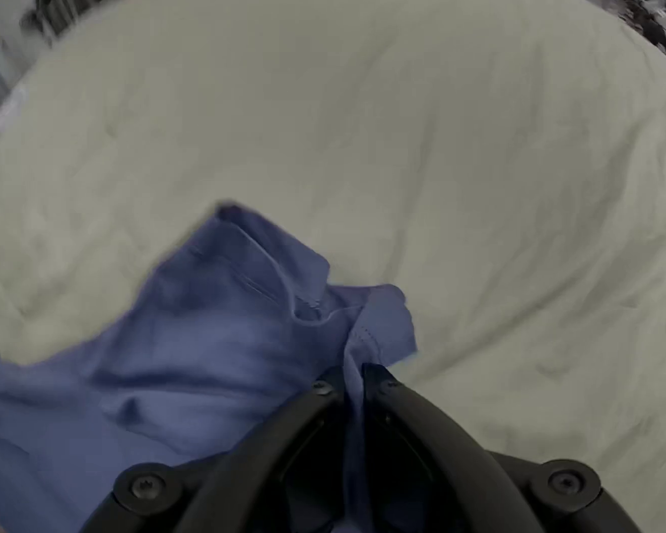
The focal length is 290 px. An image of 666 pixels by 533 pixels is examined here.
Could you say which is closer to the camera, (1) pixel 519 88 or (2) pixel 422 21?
(1) pixel 519 88

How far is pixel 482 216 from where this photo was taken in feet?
0.41

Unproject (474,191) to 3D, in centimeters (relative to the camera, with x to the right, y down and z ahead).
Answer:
(7.2, -3.8, 13.0)

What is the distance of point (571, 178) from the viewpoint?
0.412ft

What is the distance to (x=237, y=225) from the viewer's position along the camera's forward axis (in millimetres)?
183

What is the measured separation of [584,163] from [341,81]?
0.564 ft

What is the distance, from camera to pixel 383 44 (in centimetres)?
17.4

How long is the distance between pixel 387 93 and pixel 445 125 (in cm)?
4.3

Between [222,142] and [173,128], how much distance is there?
5.2 centimetres

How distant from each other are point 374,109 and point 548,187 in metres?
0.11

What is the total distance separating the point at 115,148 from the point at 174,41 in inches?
6.43

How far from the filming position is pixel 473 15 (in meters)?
0.19

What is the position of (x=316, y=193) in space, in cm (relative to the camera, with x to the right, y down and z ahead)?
(-0.9, -3.7, 14.0)

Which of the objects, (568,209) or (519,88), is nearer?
(568,209)

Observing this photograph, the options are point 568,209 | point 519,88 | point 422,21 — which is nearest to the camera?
point 568,209

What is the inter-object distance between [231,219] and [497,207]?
16.0cm

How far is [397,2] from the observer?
20.1 centimetres

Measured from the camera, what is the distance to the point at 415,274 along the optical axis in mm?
125

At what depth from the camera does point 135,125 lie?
0.592 feet

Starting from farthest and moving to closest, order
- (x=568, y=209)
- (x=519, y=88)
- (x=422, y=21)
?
(x=422, y=21) > (x=519, y=88) > (x=568, y=209)

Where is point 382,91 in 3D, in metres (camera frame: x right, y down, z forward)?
(0.030, -0.110, 0.157)

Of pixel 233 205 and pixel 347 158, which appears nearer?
pixel 347 158

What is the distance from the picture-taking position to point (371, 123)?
0.490 feet
